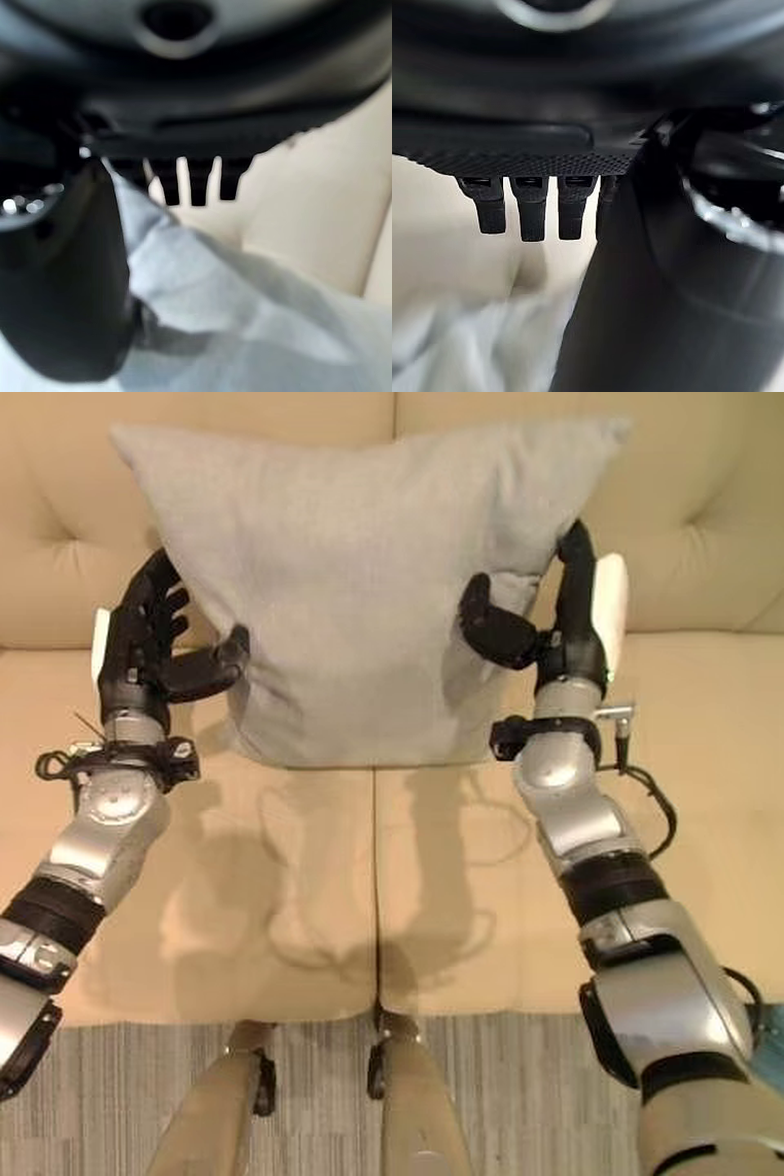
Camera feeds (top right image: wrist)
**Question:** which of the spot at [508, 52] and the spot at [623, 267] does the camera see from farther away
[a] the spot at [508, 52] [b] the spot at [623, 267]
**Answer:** b

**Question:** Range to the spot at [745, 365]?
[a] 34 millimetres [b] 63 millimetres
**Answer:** b

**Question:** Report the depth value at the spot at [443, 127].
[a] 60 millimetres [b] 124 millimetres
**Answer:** a

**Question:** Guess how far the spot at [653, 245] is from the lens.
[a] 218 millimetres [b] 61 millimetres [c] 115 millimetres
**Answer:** b

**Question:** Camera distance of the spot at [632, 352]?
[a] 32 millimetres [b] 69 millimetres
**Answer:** b

